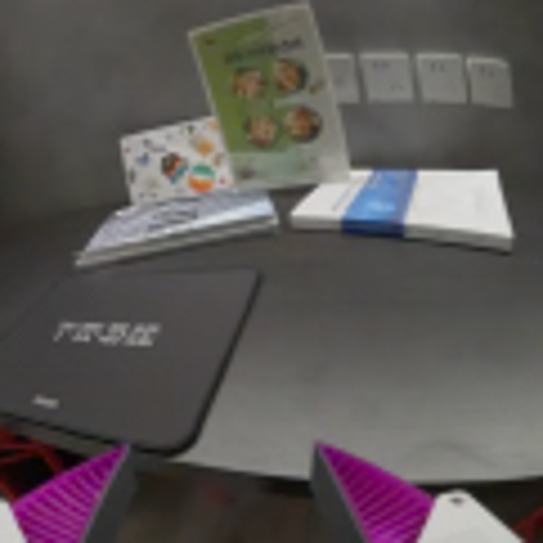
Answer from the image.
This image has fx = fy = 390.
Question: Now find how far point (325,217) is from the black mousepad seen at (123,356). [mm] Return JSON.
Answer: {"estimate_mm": 313}

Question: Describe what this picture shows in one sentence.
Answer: A gripper with purple ridged fingers faces a dark table holding a black mousepad, a white stack with a blue band, a green and white printed card or sign, and a few other flat items.

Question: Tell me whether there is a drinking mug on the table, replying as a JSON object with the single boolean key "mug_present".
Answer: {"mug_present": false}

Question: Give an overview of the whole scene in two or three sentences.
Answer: A dark table stands against a grey wall or panel fitted with a row of pale rectangular outlet-like plates. On it are a black mat with white lettering, a flat pale item, a white stack wrapped with a blue band, and two upright printed pieces, one green and white with pictures of round dishes and the other white with colourful pictures. Two purple ridged gripper fingers show at the bottom edge.

